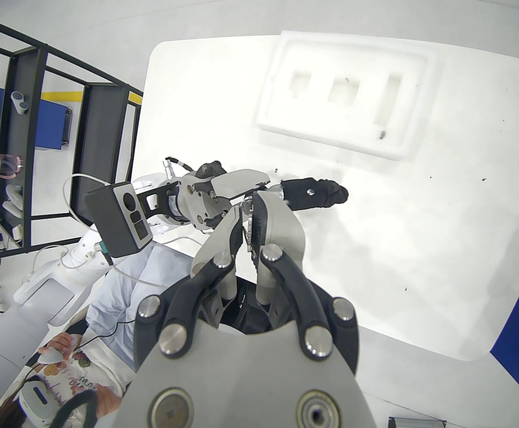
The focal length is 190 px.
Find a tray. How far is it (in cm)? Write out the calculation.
Position in the image: (324, 130)
Opposite edges: (268, 68), (426, 105)
Apparent span = √((426 − 268)² + (105 − 68)²) = 162 px
Actual span ≈ 32.0 cm
Depth = focal length × actual span / apparent span = 190 × 32.0 / 162 = 37.5 cm
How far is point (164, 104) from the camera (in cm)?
57.0
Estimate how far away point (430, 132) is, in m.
0.347
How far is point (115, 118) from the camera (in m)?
0.968
